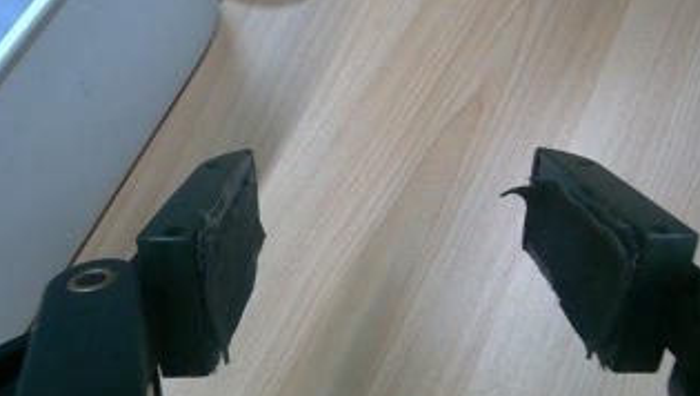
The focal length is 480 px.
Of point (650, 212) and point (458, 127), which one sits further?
point (458, 127)

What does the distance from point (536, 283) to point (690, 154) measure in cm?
8.0

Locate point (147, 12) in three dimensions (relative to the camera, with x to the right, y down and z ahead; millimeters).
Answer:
(-59, -54, 140)

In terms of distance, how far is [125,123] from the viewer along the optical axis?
0.156 meters

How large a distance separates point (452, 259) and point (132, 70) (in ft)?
0.396

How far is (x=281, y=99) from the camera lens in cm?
18.7

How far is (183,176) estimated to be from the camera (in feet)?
0.585

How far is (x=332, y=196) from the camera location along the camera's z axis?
6.95 inches

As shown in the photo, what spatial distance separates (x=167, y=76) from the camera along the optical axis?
0.168m

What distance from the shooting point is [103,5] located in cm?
12.1

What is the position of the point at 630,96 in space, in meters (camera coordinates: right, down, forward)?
(0.110, -0.040, 0.186)

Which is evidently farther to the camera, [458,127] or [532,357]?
[458,127]

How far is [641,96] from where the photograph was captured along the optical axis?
0.186m

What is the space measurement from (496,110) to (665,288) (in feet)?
0.404

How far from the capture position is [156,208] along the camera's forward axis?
17.5 cm

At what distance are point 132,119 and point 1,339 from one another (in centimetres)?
7.6

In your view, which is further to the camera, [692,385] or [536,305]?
[536,305]

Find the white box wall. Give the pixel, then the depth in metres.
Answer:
(34, 147), 0.121 metres
